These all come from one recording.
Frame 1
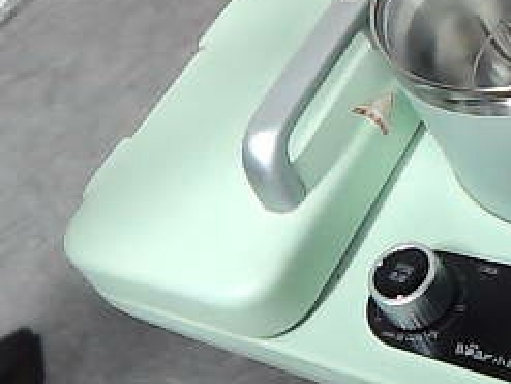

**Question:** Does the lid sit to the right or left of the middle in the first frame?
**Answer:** right

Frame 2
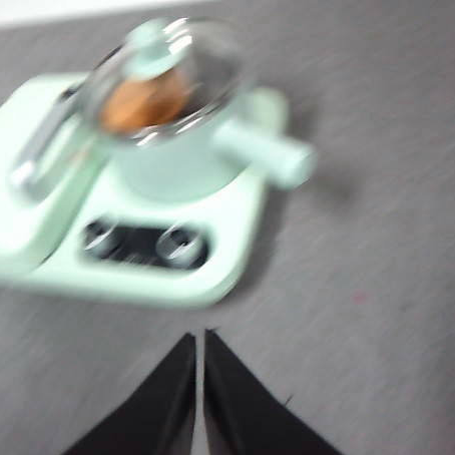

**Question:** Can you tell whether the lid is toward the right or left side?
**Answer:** left

